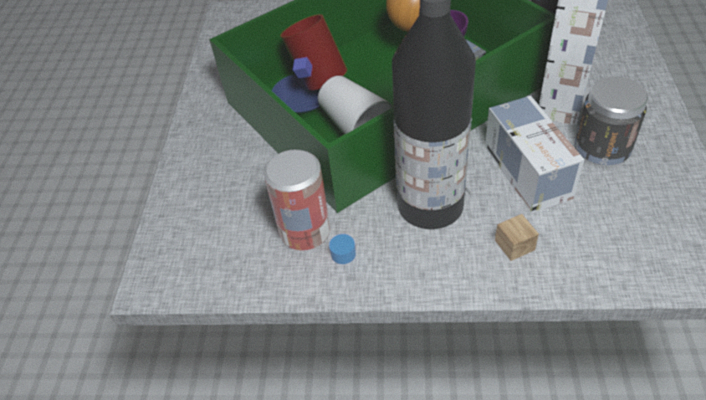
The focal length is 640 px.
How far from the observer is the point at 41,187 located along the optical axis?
181.4 centimetres

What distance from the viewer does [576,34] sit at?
2.693 ft

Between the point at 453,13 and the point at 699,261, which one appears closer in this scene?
the point at 699,261

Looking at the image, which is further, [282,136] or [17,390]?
[17,390]

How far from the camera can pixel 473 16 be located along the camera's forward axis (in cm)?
104.2

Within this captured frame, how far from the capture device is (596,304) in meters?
0.73

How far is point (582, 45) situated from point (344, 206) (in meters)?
0.37

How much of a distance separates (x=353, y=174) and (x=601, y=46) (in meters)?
0.51

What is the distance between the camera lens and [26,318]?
1530 mm

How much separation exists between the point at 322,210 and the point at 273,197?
0.07 m

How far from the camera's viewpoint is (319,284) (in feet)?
2.57

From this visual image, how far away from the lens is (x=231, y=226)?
0.85 meters

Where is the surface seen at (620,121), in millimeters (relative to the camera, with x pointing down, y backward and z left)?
(-99, -809, -337)

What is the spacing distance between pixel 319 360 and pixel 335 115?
0.68 metres

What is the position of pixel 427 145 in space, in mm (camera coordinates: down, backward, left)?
(-61, -711, -82)

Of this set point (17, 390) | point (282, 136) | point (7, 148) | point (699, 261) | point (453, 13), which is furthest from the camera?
point (7, 148)

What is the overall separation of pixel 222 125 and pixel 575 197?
1.717 ft

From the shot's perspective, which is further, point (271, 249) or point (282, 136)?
point (282, 136)

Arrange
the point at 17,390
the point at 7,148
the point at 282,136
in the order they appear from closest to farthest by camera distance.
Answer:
the point at 282,136, the point at 17,390, the point at 7,148

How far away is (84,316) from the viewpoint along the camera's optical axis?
152.1 cm

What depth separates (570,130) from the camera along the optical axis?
3.024ft

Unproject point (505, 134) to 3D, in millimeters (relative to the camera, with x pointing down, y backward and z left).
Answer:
(-85, -831, -197)

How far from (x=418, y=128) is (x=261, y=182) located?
29.1 centimetres
